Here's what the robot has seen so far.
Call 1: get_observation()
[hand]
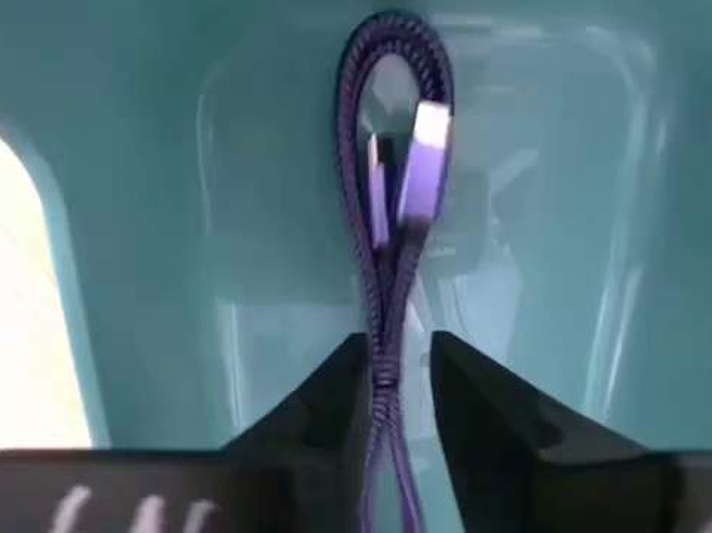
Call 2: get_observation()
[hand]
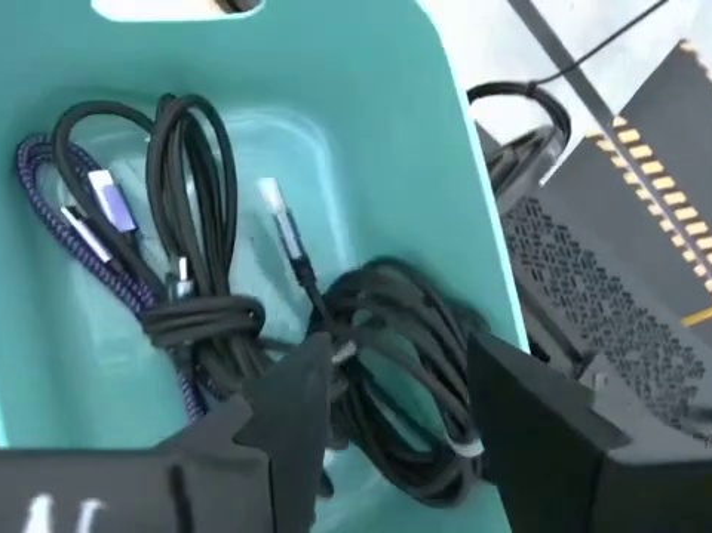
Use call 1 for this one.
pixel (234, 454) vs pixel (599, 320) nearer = pixel (234, 454)
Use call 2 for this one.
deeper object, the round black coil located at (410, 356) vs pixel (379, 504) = pixel (379, 504)
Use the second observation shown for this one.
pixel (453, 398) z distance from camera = 5.6 inches
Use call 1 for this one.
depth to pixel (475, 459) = 3.0 inches
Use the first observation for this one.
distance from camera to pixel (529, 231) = 5.0 inches
